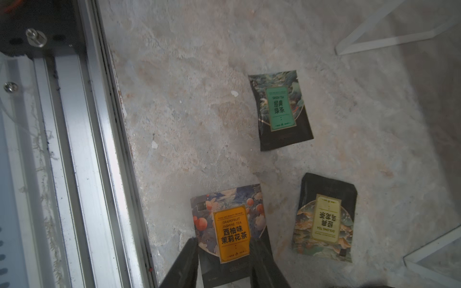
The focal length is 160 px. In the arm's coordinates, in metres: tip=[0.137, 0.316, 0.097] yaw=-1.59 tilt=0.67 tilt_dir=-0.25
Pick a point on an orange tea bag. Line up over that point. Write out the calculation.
Orange tea bag: at (231, 224)
Where the gripper would land: (210, 217)
Offset right in the picture ≈ 0.024 m
Offset up in the picture ≈ -0.007 m
Picture right, in the arm's axes = (cos(yaw), sin(yaw)) = (cos(-1.59), sin(-1.59)) = (-0.019, -1.000)
Picture up, in the arm's axes = (-sin(yaw), cos(yaw)) = (1.000, -0.019)
Move = offset right × picture right + offset up × picture up = 0.024 × (-0.019, -1.000) + (-0.007) × (1.000, -0.019) = (-0.007, -0.024) m
New position = tip + move = (0.137, 0.316) + (-0.007, -0.024) = (0.130, 0.292) m
Distance to move = √((-0.007)² + (-0.024)²) = 0.025 m
Lined up before moving (within 0.02 m)? 0.025 ≥ 0.02, so no
